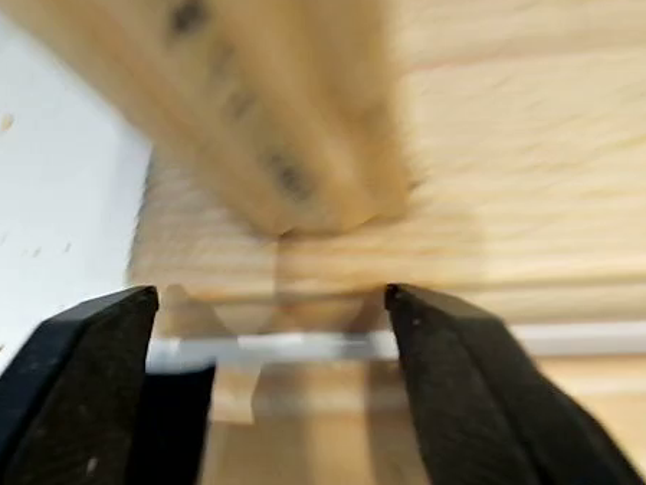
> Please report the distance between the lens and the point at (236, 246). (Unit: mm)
122
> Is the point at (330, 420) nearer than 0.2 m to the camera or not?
Yes.
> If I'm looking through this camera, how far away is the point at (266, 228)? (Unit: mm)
115
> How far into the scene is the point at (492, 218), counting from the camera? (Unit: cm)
10.9
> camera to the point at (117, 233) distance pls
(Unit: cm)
13.5
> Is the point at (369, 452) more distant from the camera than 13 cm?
No.
